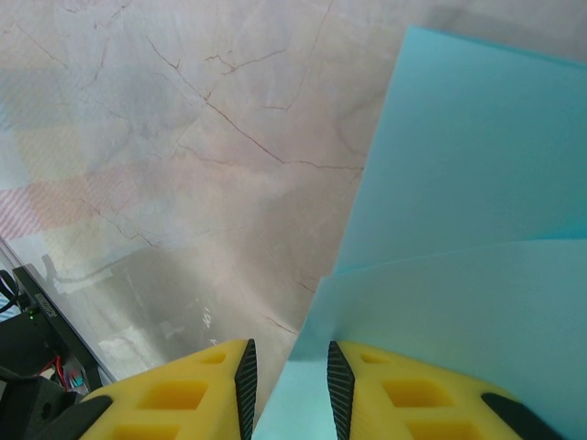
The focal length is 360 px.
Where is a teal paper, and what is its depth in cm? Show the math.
Pixel: (478, 160)
Endpoints: (461, 248), (507, 48)
Apparent size = √((507 - 461)² + (248 - 48)²) = 205 px
Real size ≈ 3.1 cm
Depth = focal length × real size / apparent size = 360 × 3.1 / 205 = 5.4 cm
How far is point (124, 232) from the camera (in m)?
0.17
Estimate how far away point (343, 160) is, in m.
0.07
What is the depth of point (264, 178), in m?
0.09
